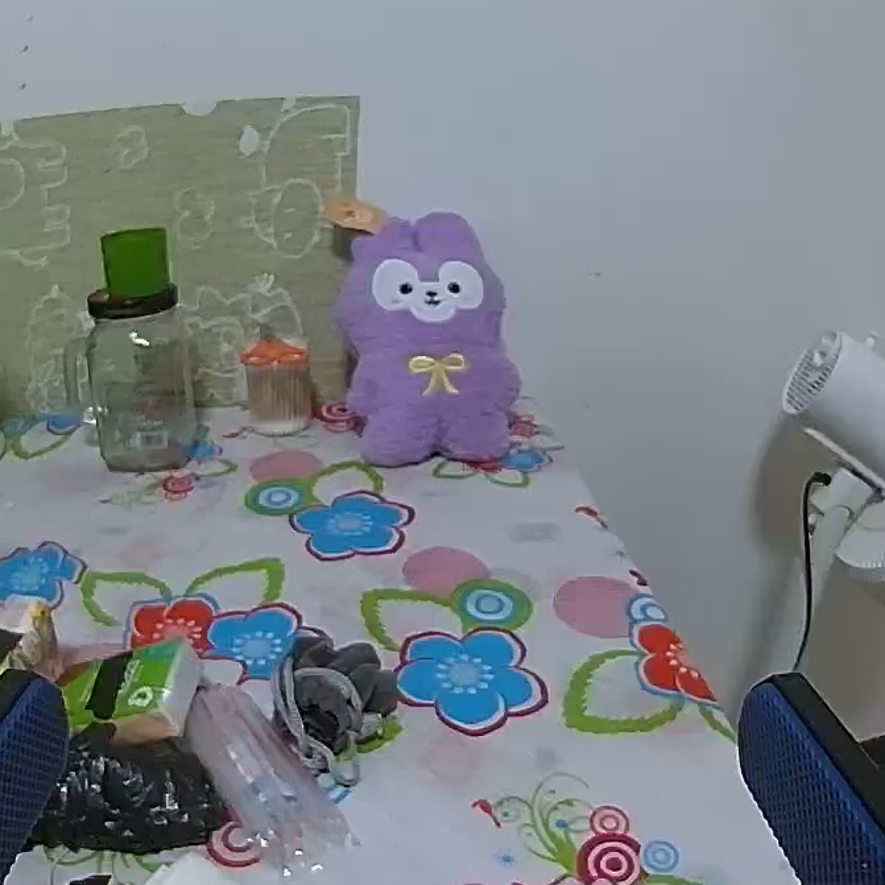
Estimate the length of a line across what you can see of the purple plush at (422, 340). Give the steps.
Real size ≈ 11.7 cm
Edge pixels: (354, 349), (500, 332)
Size in pixels = sqrt((500 - 354)^2 + (349 - 332)^2) = 147 px
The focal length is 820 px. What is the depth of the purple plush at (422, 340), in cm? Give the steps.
Distance = focal length * real size / size in pixels = 820 * 11.7 / 147 = 65.3 cm
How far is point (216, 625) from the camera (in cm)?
44.6
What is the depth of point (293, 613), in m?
0.46
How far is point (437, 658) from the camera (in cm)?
42.1
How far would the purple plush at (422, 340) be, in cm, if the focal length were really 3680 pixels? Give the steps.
Distance = focal length * real size / size in pixels = 3680 * 11.7 / 147 = 292.9 cm
